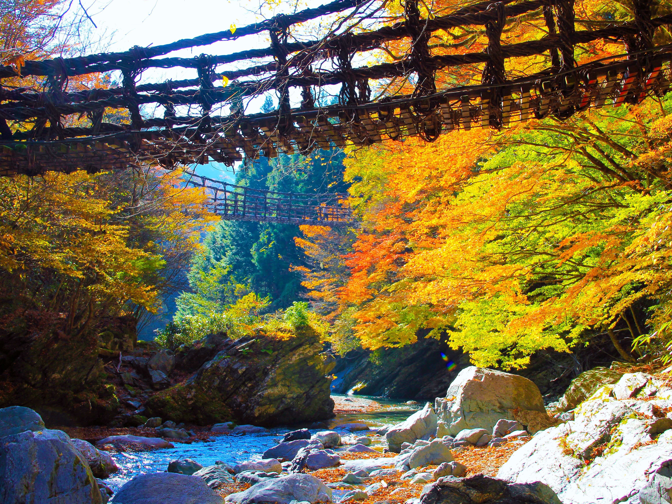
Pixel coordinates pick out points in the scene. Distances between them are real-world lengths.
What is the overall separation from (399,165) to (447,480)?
23.4 feet

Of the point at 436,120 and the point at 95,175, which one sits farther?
the point at 95,175

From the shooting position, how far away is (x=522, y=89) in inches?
134

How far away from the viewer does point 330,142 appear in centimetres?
412

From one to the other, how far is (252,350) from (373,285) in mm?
4894

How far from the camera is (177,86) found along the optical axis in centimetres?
412

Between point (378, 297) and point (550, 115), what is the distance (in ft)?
31.8

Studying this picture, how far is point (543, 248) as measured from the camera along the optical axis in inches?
298

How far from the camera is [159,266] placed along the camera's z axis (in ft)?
47.6

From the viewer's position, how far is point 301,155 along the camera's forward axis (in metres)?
4.47

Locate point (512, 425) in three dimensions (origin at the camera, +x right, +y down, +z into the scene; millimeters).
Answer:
(2585, 2545, 6740)

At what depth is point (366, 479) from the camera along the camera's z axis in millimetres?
5378

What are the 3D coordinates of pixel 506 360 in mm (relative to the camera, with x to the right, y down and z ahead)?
(3185, 2027, 8576)

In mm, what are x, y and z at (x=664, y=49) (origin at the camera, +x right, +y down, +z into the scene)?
(2306, -1421, 3190)

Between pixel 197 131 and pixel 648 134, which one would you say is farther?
pixel 648 134

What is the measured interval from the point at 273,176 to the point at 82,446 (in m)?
4.77

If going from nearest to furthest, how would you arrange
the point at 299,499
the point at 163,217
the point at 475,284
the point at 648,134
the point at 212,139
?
the point at 212,139, the point at 299,499, the point at 648,134, the point at 475,284, the point at 163,217

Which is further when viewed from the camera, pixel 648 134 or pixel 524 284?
pixel 524 284

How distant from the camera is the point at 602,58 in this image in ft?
10.1

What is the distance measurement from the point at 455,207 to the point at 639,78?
473 centimetres

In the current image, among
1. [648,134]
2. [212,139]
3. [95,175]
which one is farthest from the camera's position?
[95,175]

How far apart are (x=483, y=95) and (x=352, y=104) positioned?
0.99 meters

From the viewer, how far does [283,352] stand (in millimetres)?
12179
